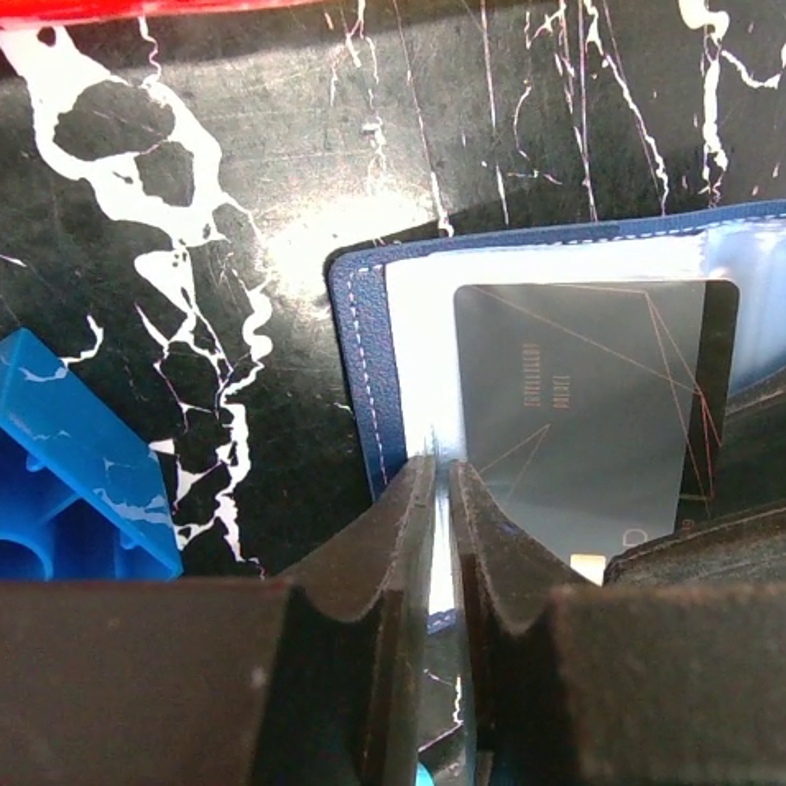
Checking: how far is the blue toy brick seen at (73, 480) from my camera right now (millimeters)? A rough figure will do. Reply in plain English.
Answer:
The z-distance from the camera to the blue toy brick seen at (73, 480) is 77 mm.
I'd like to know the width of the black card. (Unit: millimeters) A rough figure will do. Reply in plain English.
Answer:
The width across the black card works out to 55 mm.
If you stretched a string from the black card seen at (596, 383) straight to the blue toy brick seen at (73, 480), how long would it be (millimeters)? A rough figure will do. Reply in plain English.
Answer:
The distance from the black card seen at (596, 383) to the blue toy brick seen at (73, 480) is 100 mm.
